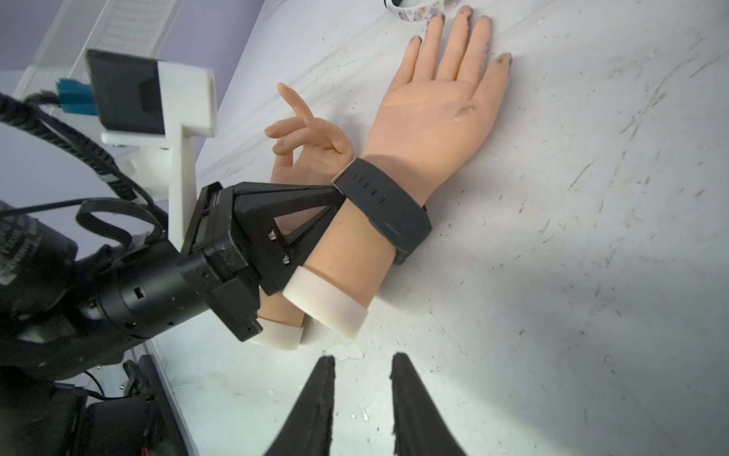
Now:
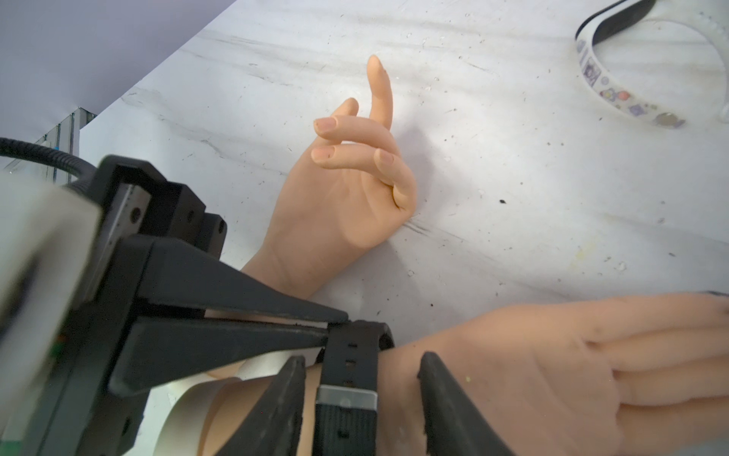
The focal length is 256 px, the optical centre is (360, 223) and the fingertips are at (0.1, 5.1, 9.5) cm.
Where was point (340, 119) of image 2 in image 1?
[278, 125]
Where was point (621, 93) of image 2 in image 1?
[420, 10]
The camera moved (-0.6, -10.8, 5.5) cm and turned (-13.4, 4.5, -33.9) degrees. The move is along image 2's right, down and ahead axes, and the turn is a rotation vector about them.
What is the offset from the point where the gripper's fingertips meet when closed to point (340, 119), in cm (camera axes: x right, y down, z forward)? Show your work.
Same point in image 1: (278, 125)
Lens distortion: small
With the camera's turn undone = (278, 125) rotated by (13.4, -4.5, 33.9) degrees = (343, 6)
Parallax in y = 6 - 119 = -113 px
Pixels from centre = 6 - 223 = -217 px
Depth = (focal length * move down - pixels from centre * move ahead) / parallax = (256 * (-10.8) - (-217) * 5.5) / (-113) = (-2764.8 - (-1193.5)) / (-113) = -1571.3 / (-113) = 13.9 cm
Right of the camera ≈ -1.0 cm
Down from the camera ≈ -5.3 cm
From the fingertips = (right, down, depth) - fingertips = (-1.0, -5.3, 13.9) - (0.1, 5.1, 9.5) = (-1.1, -10.4, 4.4) cm
Between the fingers? no
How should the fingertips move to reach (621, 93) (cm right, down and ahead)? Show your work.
Same point in image 1: (420, 10)
Lens distortion: small, but non-square pixels can throw off triangulation
Estimated depth ≈ 15.7 cm
Right of the camera ≈ 16.2 cm
Down from the camera ≈ -7.5 cm
From the fingertips = (right, down, depth) - fingertips = (16.2, -7.5, 15.7) - (0.1, 5.1, 9.5) = (16.1, -12.6, 6.2) cm
Between the fingers? no
